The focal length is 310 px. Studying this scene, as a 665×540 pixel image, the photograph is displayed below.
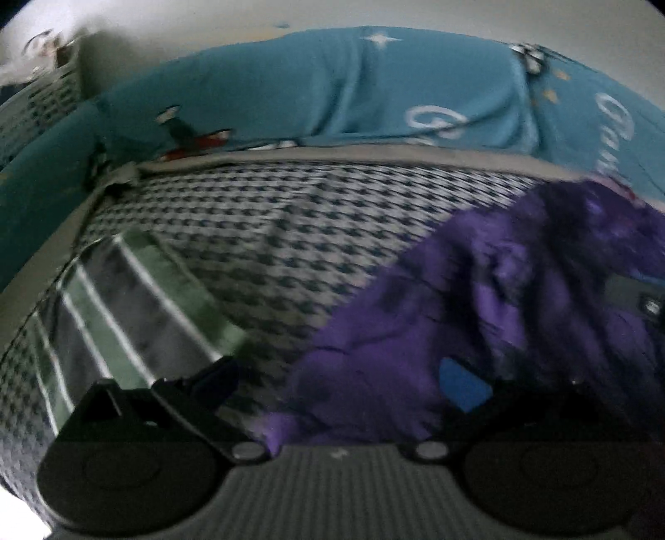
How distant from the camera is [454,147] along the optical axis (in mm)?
355

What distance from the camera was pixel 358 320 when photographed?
0.703 feet

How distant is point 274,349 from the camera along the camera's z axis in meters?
0.224

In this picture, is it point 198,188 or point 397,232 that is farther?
point 198,188

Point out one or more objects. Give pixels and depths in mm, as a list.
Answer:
- purple dress (520,299): 183 mm
- black-and-white checked sheet (291,233): 295 mm

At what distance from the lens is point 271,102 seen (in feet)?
1.198

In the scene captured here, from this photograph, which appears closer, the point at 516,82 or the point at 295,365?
the point at 295,365

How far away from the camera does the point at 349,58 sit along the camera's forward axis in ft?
1.038

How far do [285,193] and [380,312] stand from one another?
0.633ft

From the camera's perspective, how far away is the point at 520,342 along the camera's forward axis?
0.569 ft

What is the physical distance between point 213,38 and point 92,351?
1.648 feet

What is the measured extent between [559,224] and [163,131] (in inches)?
21.60

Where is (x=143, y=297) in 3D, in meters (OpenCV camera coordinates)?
(-0.152, 0.008, 0.205)

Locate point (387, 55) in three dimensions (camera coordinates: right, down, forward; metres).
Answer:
(0.059, -0.292, 0.309)

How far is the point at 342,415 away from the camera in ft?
0.579

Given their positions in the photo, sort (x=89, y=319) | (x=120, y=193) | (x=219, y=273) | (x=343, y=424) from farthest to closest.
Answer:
(x=120, y=193), (x=219, y=273), (x=89, y=319), (x=343, y=424)

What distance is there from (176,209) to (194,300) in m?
0.194

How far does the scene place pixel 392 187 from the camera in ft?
1.075
